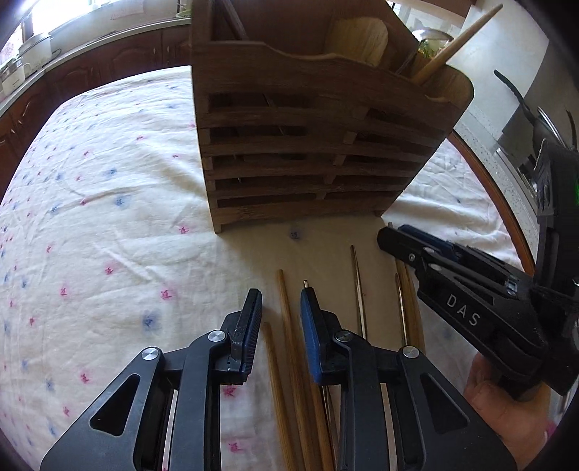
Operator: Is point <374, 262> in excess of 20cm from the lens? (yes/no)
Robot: No.
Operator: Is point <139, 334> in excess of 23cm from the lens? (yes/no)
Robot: No.
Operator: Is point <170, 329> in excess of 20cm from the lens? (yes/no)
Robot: No.
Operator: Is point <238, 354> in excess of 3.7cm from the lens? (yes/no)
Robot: Yes.
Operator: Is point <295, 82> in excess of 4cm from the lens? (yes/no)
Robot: Yes.
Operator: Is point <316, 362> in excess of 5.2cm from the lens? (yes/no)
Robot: Yes.
